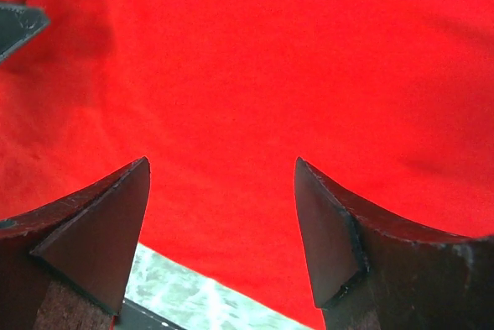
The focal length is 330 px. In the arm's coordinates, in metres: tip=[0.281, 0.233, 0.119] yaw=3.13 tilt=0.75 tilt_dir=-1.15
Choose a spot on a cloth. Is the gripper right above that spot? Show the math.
Cloth: pixel (226, 53)
Where the gripper would land: (278, 124)
Gap right in the picture ≈ -0.039 m
Gap up in the picture ≈ 0.051 m
Picture right, in the arm's axes = (cos(yaw), sin(yaw)) = (cos(3.13), sin(3.13)) = (-1.000, 0.012)
Picture up, in the arm's axes = (-sin(yaw), cos(yaw)) = (-0.012, -1.000)
Move = gap right × picture right + gap up × picture up = -0.039 × (-1.000, 0.012) + 0.051 × (-0.012, -1.000) = (0.038, -0.051) m
New position = tip + move = (0.281, 0.233) + (0.038, -0.051) = (0.319, 0.182) m
Distance to move = √(0.038² + (-0.051)²) = 0.064 m
Lined up (within 0.02 m)? 0.064 ≥ 0.02, so no
